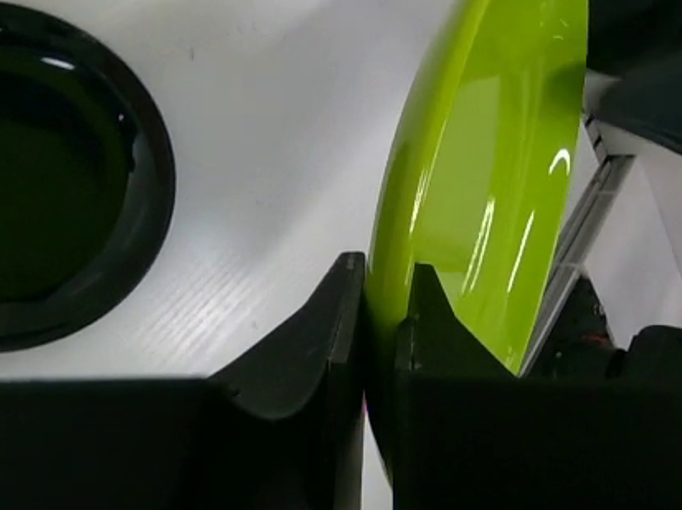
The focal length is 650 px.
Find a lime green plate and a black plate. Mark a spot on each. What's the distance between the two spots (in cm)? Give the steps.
Lime green plate: pixel (471, 205), depth ≈ 20.1 cm
Black plate: pixel (30, 169), depth ≈ 28.9 cm
Difference across the image ≈ 19.1 cm
Depth difference = 28.9 − 20.1 = 8.8 cm
Distance = √(difference across the image² + depth difference²) = √(19.1² + 8.8²) = 21.0 cm
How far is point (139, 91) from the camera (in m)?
0.320
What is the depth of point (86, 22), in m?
0.318
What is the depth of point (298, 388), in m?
0.075
